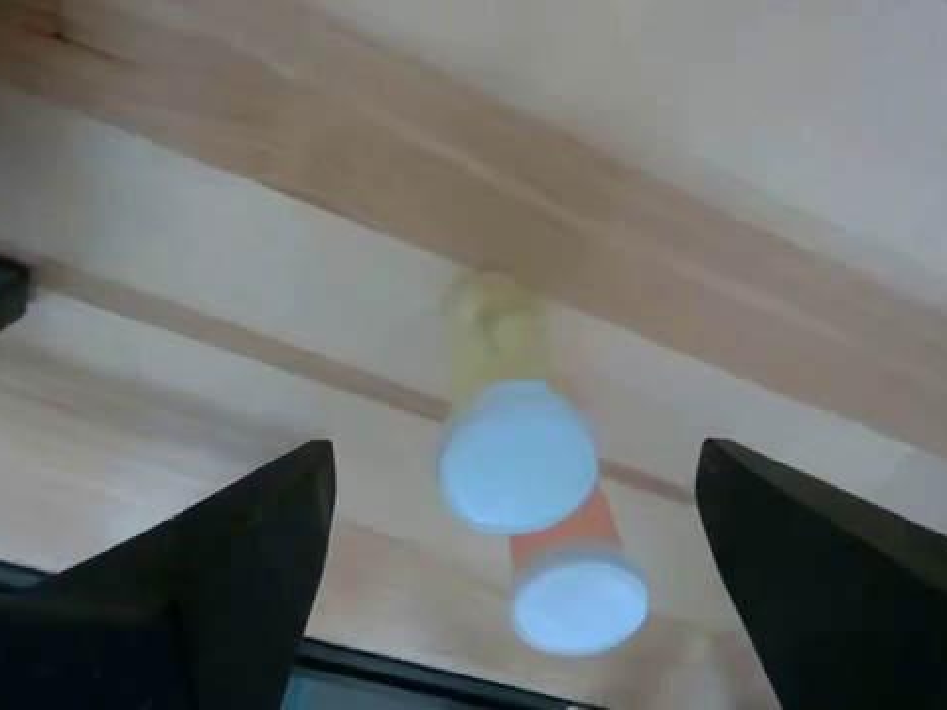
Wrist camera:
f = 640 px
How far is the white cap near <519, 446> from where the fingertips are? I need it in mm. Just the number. 5
